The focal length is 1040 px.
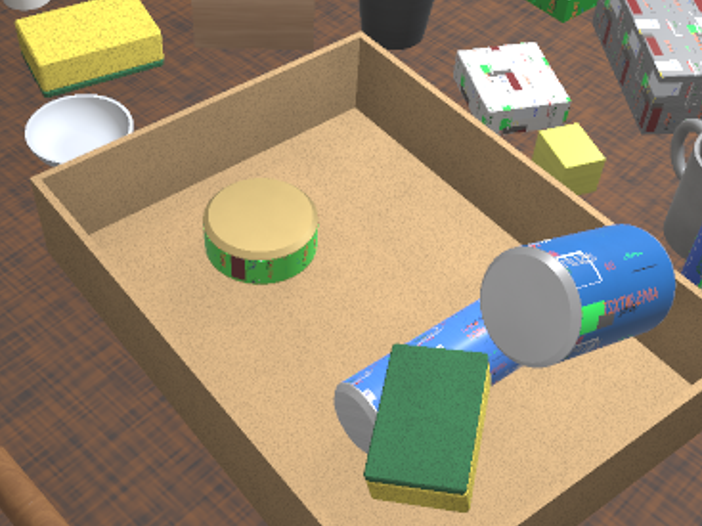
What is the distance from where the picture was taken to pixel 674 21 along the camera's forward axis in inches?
35.96

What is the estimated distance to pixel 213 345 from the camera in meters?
0.725

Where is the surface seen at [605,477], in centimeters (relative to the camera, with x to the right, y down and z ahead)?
(14.8, 12.6, 61.6)

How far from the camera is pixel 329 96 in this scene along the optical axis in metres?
0.878

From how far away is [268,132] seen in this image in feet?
2.807

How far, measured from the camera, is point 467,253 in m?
0.798

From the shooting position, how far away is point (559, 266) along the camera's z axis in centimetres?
60.9

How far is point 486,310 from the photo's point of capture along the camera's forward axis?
0.650 meters

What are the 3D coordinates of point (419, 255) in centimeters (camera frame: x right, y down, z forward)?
(5.1, -0.5, 79.4)

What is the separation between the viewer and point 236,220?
760 mm

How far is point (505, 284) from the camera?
0.636 m
